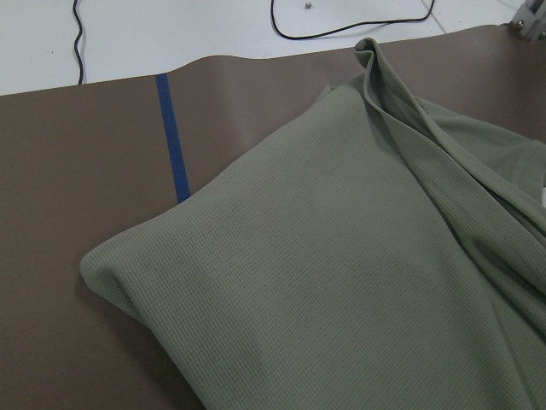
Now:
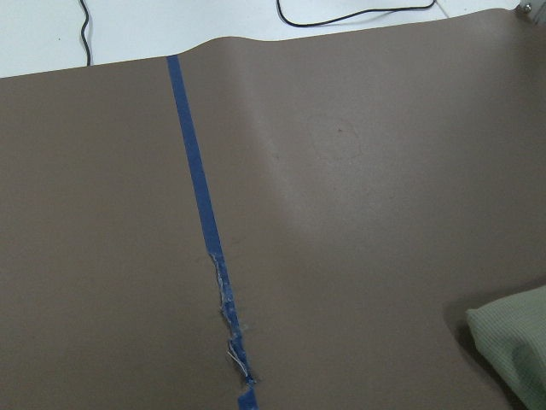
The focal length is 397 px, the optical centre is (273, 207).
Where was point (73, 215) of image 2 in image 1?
[57, 239]
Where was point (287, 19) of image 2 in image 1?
[280, 31]
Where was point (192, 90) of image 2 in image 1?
[180, 109]
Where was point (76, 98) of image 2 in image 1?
[63, 118]
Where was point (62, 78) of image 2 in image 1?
[50, 97]
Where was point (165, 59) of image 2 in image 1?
[154, 78]
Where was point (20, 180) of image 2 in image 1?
[5, 203]
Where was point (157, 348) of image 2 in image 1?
[138, 378]
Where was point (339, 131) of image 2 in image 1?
[328, 152]
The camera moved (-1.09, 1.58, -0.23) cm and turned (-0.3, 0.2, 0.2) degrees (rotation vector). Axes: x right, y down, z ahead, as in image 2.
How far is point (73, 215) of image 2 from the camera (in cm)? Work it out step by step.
Match in image 1: (57, 239)
Lens distortion: small
Without the rotation = (57, 239) rotated by (0.3, -0.2, -0.2) degrees = (55, 238)
Parallax in y = 238 - 215 = 23 px
Pixels from centre = 238 - 207 = 31 px
Depth = (focal length * move down - pixels from centre * move ahead) / parallax = (397 * 1.58 - 31 * (-0.23)) / 23 = (627.26 - (-7.13)) / 23 = 634.39 / 23 = 27.6 cm
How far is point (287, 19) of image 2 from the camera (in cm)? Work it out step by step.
Match in image 1: (280, 31)
Lens distortion: small
Without the rotation = (280, 31) rotated by (0.3, -0.2, -0.2) degrees = (278, 28)
Parallax in x = 278 - 287 = -9 px, too small to triangulate
Depth ~ 56.0 cm
